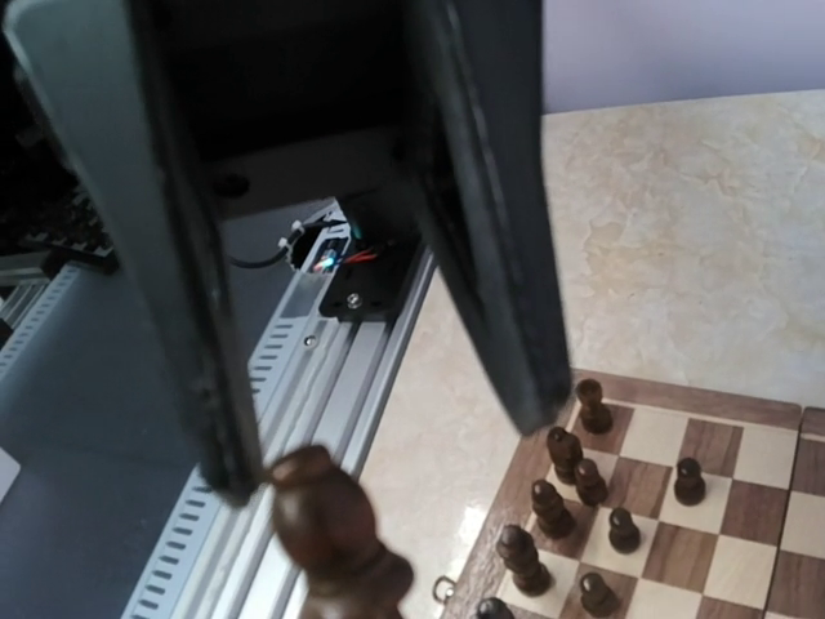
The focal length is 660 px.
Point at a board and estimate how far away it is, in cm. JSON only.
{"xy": [740, 555], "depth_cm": 27.4}
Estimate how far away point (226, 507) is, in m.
0.428
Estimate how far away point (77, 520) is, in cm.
46.4
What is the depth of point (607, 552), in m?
0.299
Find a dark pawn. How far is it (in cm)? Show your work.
Location: (517, 547)
Edge pixels: (507, 568), (537, 553)
Apparent span = sqrt((537 - 507)**2 + (568 - 553)**2) = 34 px
Actual span ~ 1.5 cm
Distance from the camera = focal length * actual span / apparent span = 660 * 1.5 / 34 = 29.1 cm
